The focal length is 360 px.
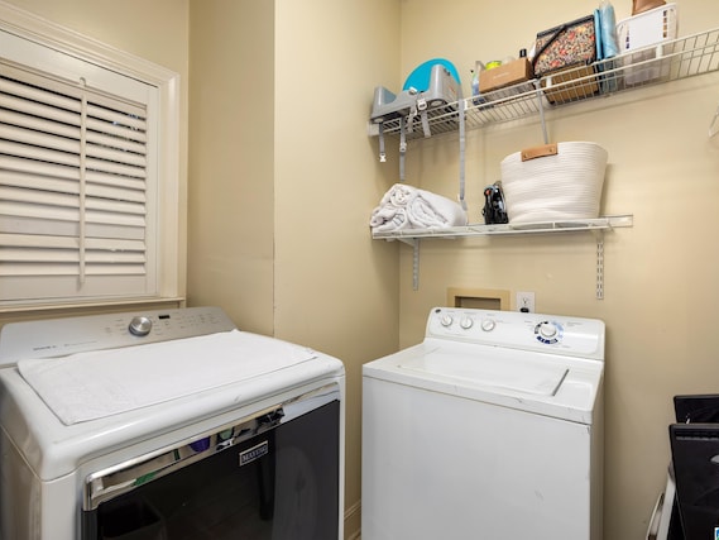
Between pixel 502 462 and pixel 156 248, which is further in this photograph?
pixel 156 248

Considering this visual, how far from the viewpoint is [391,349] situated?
2.07 metres

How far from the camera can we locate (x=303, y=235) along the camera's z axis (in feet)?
4.92

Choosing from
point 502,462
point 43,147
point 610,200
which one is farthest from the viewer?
point 610,200

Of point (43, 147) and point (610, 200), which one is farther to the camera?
point (610, 200)

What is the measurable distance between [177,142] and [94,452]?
4.82 ft

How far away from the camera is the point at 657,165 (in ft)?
4.85

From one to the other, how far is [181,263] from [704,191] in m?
2.17

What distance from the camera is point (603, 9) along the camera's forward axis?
4.42 feet

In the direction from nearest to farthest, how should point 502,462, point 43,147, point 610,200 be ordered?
point 502,462 < point 43,147 < point 610,200

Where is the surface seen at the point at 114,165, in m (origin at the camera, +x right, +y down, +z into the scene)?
(-1.02, -0.43, 1.46)

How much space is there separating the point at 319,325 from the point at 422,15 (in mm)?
1817

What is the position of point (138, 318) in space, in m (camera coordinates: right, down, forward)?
(-0.75, 0.16, 1.19)

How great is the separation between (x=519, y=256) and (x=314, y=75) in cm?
125

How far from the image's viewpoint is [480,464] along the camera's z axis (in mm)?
1112

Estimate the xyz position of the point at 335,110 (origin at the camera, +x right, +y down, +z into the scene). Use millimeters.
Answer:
(-113, -724, 1656)

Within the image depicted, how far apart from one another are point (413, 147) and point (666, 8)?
1.12 m

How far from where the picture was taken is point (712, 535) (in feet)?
3.02

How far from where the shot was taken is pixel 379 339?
196 cm

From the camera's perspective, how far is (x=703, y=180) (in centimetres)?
140

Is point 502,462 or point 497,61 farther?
point 497,61

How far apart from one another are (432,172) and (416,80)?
1.59ft

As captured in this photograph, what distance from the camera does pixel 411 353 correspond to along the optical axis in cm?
155
